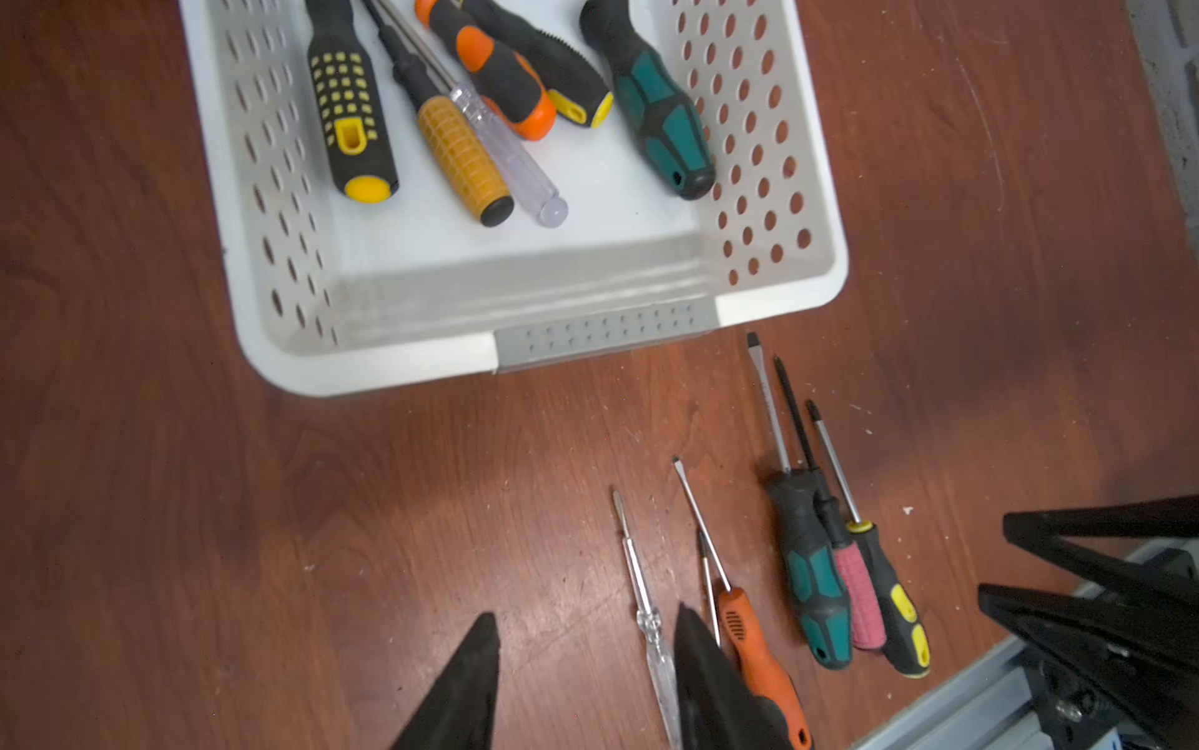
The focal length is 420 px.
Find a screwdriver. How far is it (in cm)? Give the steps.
Position in the image: (656, 105)
Edge pixels: (622, 109), (675, 83)
Span in pixels = √((675 − 622)² + (109 − 83)²) = 59 px
Physical span ≈ 2.9 cm
Depth = focal length × physical span ÷ span in pixels = 420 × 2.9 ÷ 59 = 20.6 cm
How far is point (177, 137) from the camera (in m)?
0.183
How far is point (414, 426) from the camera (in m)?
0.199
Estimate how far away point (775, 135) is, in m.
0.189
